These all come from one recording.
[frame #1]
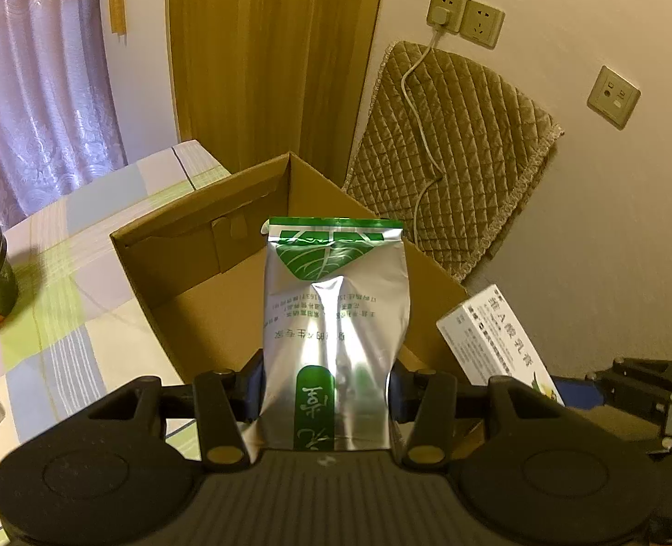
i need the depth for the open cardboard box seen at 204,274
38.1 centimeters, roughly.
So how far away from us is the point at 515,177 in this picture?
I'd estimate 56.2 centimeters.
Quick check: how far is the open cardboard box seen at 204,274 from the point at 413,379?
Just about 32.5 centimeters.
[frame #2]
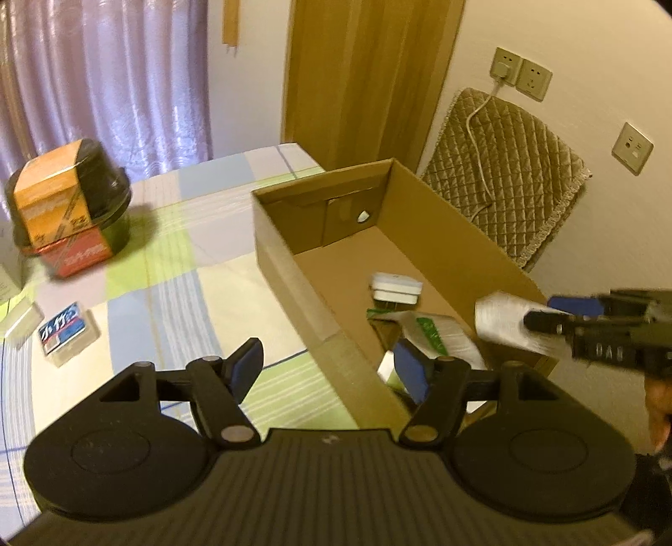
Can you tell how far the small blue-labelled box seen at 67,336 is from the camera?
27.9 centimeters or so.
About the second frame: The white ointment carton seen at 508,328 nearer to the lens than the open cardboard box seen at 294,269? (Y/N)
Y
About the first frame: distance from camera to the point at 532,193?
It's 62.5 centimeters away.
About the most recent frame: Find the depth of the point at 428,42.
About 63.8 centimeters from the camera.
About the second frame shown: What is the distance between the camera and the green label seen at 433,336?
26.9 centimeters from the camera.
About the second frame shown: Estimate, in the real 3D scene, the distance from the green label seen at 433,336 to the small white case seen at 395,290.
I get 10.4 centimeters.
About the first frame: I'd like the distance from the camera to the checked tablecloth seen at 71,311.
I'd say 33.4 centimeters.
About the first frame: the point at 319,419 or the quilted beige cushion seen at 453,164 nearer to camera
I'd say the point at 319,419.
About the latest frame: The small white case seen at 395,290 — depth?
The depth is 36.6 centimeters.
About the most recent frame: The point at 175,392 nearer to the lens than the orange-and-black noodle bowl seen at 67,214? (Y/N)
Y
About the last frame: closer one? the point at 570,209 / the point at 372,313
the point at 372,313
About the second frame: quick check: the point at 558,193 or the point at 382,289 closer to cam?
The point at 382,289 is in front.
